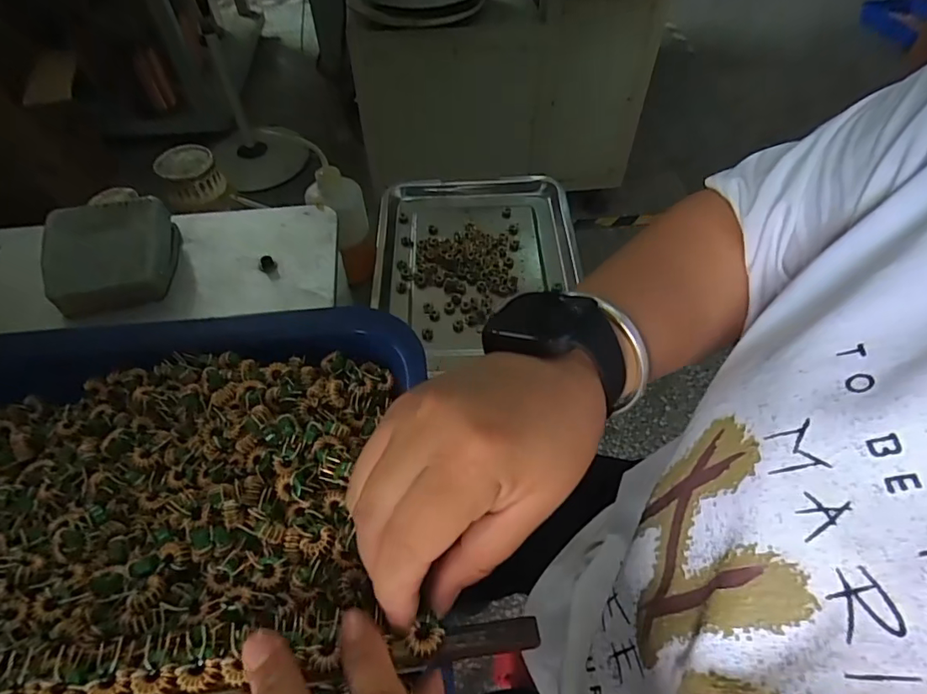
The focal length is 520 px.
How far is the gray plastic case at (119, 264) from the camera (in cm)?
37.1
